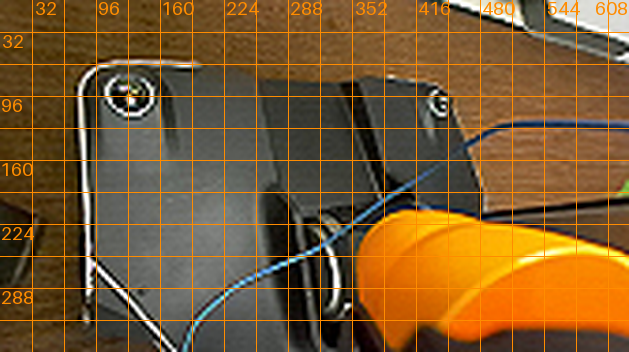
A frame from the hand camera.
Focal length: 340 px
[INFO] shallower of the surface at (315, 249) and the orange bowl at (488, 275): The orange bowl at (488, 275)
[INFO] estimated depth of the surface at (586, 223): 218 millimetres
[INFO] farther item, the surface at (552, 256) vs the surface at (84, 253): The surface at (84, 253)
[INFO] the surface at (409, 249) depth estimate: 167 millimetres
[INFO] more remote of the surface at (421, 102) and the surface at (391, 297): The surface at (421, 102)
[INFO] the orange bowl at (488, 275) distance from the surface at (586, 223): 140 millimetres
